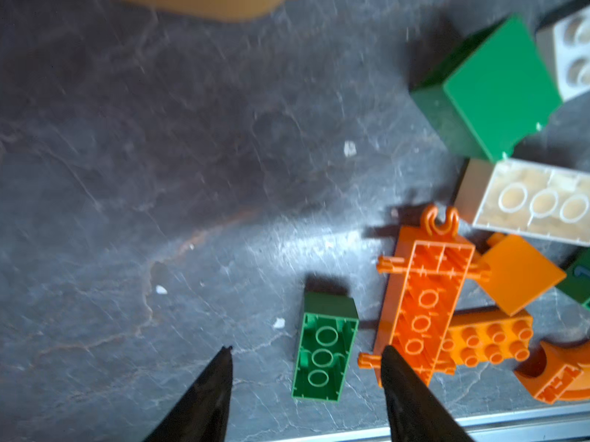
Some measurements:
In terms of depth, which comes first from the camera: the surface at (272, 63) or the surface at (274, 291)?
Between the surface at (274, 291) and the surface at (272, 63), the nearer to the camera turns out to be the surface at (272, 63).
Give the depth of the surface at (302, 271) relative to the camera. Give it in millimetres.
The surface at (302, 271) sits 156 mm from the camera.
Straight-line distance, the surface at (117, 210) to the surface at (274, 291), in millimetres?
The straight-line distance between the surface at (117, 210) and the surface at (274, 291) is 102 mm.
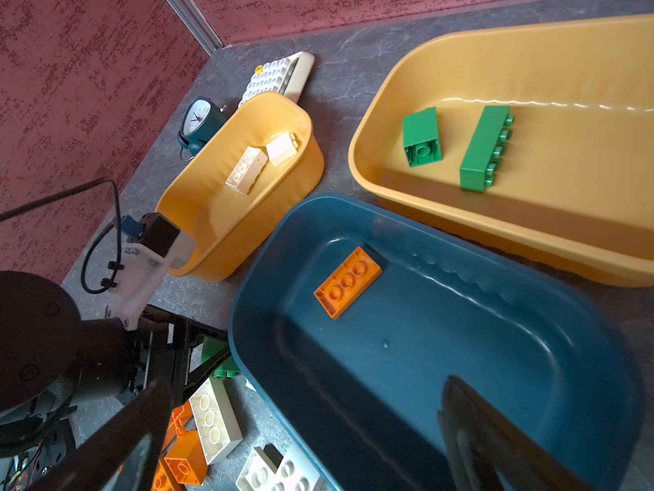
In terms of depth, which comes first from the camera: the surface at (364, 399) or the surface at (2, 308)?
Between the surface at (2, 308) and the surface at (364, 399), the nearer to the camera turns out to be the surface at (2, 308).
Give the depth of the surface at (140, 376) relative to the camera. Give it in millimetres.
The surface at (140, 376) sits 200 mm from the camera.
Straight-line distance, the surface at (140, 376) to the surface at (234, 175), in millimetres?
The straight-line distance between the surface at (140, 376) and the surface at (234, 175) is 275 mm.
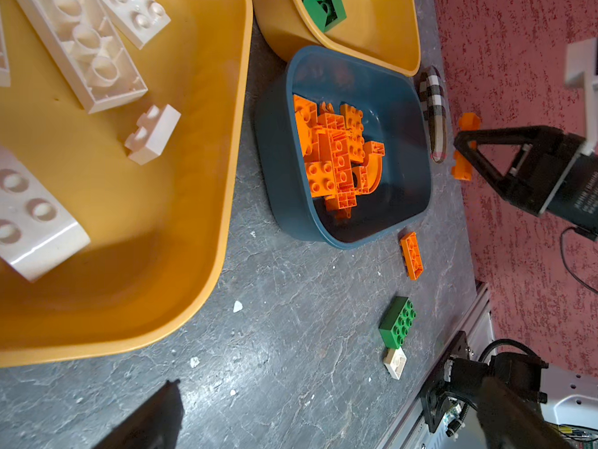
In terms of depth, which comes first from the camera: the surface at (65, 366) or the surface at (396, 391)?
Between the surface at (396, 391) and the surface at (65, 366), the nearer to the camera turns out to be the surface at (65, 366).
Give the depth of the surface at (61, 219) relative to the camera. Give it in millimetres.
The surface at (61, 219) sits 169 mm from the camera.
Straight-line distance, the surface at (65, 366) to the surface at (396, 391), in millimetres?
The straight-line distance between the surface at (65, 366) and the surface at (396, 391) is 380 mm.
